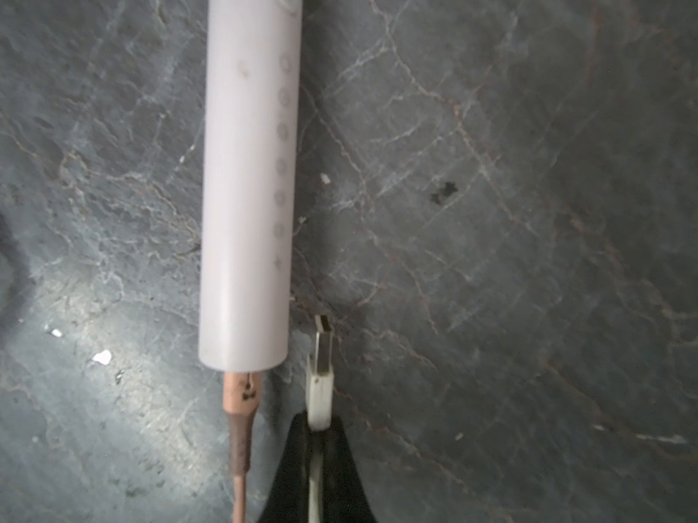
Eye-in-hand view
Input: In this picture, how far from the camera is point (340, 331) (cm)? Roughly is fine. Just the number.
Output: 9
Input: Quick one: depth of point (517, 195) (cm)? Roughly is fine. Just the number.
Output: 10
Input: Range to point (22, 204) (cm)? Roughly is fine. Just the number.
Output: 8
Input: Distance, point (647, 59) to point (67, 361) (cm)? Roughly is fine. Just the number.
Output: 19
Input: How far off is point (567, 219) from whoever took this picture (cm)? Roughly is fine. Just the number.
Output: 10
